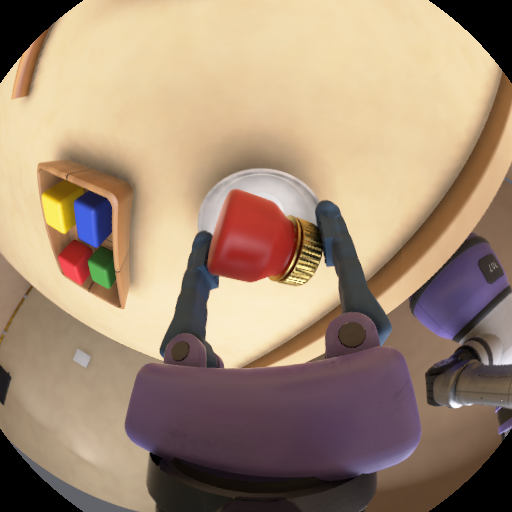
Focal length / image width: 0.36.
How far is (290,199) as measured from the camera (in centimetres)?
16.9

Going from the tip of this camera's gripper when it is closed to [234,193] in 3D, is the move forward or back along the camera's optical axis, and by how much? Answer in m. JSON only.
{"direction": "back", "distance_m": 0.044}

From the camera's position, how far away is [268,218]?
9.0cm

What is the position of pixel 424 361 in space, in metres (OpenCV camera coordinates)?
(1.669, 1.045, 1.082)

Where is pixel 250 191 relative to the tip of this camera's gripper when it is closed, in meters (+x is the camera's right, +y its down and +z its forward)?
(-0.012, -0.044, 0.034)

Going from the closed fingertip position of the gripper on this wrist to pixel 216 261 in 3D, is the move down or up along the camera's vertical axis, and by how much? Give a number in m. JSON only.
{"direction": "down", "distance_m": 0.020}

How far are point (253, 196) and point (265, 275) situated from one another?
0.043 metres

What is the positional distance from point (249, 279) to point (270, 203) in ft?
0.141

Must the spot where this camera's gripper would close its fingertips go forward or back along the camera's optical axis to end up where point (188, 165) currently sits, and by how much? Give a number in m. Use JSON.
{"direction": "forward", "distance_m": 0.025}

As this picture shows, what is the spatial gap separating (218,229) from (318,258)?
0.058 metres

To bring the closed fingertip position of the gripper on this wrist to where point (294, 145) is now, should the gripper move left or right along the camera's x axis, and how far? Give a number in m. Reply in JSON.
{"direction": "right", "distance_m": 0.028}

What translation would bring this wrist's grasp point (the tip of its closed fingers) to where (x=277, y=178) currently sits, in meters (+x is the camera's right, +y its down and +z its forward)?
(0.012, -0.049, 0.015)

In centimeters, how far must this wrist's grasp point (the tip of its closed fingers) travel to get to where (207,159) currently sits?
9.4

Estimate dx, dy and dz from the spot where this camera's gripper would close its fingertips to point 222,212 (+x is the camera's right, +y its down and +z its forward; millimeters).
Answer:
(-25, -6, -37)

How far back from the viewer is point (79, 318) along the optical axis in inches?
17.96

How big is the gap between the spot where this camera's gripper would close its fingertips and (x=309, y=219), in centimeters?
5.7

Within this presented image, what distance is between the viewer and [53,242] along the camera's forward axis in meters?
0.167

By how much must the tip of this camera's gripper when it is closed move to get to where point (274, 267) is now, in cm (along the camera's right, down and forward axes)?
(0.3, 2.3, -3.5)

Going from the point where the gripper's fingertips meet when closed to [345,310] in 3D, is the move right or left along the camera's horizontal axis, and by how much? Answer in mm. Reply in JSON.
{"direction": "right", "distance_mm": 27}

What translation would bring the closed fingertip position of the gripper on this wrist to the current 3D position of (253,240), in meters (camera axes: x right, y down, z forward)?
(-0.008, 0.010, -0.048)
